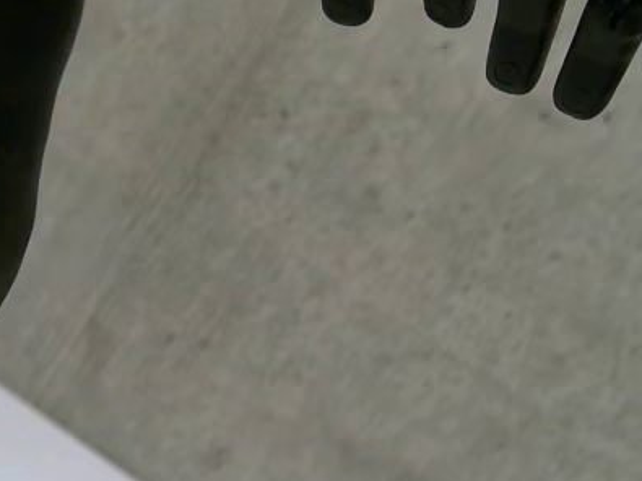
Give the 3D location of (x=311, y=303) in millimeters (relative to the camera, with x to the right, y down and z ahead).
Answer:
(-10, 66, 676)

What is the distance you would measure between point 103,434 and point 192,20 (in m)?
0.465

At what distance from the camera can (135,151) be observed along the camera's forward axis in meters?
0.708

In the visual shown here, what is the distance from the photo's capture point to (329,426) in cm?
66.9

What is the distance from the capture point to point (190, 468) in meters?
0.684

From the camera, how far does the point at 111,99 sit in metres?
0.714

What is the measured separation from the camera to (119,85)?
713mm

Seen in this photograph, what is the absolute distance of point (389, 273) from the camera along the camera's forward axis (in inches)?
26.29

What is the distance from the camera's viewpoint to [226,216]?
69.2 centimetres

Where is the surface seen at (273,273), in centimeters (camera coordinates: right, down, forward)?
(-5.0, 3.6, 68.3)

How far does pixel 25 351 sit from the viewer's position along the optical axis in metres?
0.712

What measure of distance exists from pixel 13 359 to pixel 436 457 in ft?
1.557

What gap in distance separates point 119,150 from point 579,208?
0.493 meters

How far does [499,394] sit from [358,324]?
0.160 m

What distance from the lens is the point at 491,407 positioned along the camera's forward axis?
649 millimetres

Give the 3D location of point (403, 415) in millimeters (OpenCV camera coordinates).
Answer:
(86, 181, 659)

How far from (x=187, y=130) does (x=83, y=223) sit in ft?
0.510

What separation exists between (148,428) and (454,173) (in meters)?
0.425
